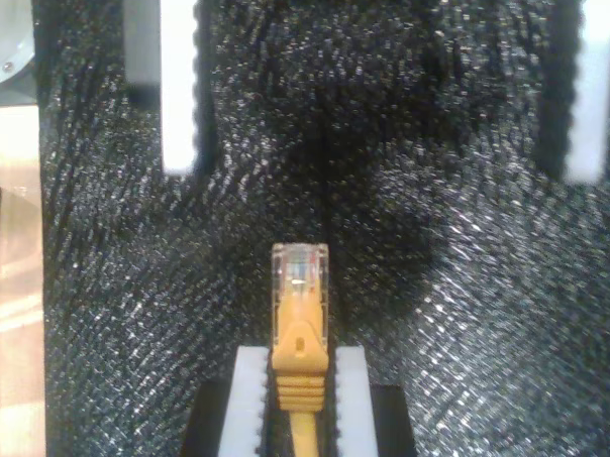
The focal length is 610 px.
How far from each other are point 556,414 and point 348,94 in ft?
0.776

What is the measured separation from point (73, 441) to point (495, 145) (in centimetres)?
34.2

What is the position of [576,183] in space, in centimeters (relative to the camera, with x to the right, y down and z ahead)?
(16.6, -2.8, 37.9)

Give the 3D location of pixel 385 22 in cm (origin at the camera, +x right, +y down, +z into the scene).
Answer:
(5.2, -13.2, 39.7)

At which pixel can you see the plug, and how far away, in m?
(299,271), 0.127 m

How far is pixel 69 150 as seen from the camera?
1.411 ft

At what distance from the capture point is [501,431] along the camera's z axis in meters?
0.379

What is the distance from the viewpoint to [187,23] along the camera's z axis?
1.361ft

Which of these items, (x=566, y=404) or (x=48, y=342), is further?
(x=48, y=342)

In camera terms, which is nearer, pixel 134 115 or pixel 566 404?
pixel 566 404

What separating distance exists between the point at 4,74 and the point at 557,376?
0.488m

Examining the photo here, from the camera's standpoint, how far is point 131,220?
0.421m

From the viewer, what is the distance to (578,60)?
1.248ft

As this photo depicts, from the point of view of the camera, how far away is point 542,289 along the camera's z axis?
1.247 feet

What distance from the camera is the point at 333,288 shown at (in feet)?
1.307

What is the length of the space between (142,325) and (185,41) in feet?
0.634

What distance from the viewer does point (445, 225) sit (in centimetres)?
39.0
